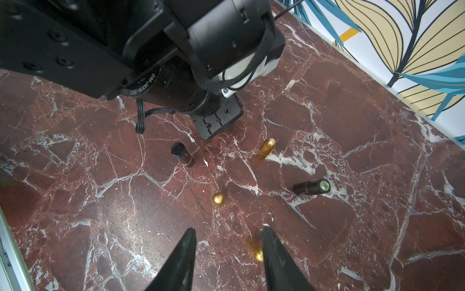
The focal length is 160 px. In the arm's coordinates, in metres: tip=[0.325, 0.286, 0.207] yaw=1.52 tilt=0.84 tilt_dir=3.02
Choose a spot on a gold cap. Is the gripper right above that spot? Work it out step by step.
Gold cap: pixel (268, 144)
Going straight down, the gripper lands at: (220, 221)
Gap right in the picture ~ 0.069 m
Gap up in the picture ~ 0.102 m
Picture right, in the arm's axes = (cos(yaw), sin(yaw)) = (cos(1.52), sin(1.52)) = (0.051, 0.999)
Picture up, in the arm's axes = (-sin(yaw), cos(yaw)) = (-0.999, 0.051)
Move = gap right * picture right + gap up * picture up = 0.069 * (0.051, 0.999) + 0.102 * (-0.999, 0.051) = (-0.098, 0.074) m
New position = tip + move = (0.325, 0.286) + (-0.098, 0.074) = (0.227, 0.360) m
Distance to move = sqrt((-0.098)**2 + 0.074**2) = 0.123 m
Lined up (within 0.02 m)? 0.123 >= 0.02, so no
